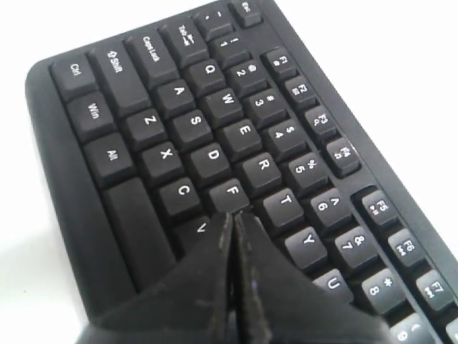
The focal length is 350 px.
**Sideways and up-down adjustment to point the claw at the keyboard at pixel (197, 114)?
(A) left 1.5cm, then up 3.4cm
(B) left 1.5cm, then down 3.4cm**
(A)

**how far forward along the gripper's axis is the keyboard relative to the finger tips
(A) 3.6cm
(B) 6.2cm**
(B)

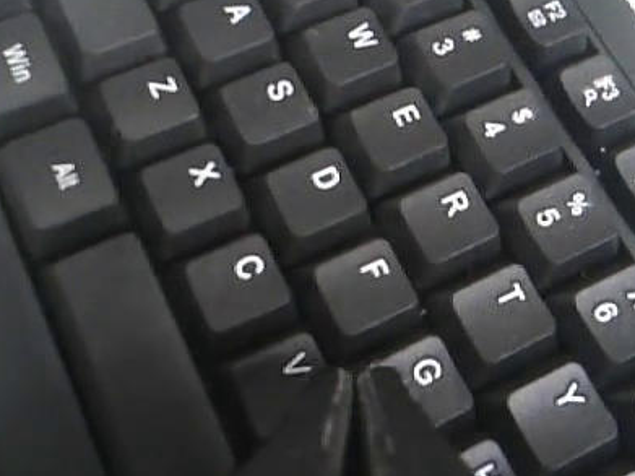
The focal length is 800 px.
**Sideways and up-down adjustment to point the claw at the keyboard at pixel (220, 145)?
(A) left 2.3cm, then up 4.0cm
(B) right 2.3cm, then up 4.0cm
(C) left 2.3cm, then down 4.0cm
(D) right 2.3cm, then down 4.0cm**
(A)

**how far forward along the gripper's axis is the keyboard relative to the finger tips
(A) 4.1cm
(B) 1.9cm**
(A)

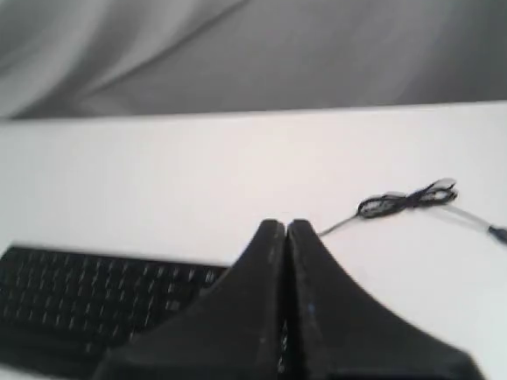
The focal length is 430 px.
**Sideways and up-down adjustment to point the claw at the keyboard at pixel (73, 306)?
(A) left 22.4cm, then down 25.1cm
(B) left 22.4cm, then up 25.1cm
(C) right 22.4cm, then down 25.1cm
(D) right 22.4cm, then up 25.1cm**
(A)

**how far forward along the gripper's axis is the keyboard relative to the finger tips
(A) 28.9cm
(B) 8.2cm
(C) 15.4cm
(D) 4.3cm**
(A)

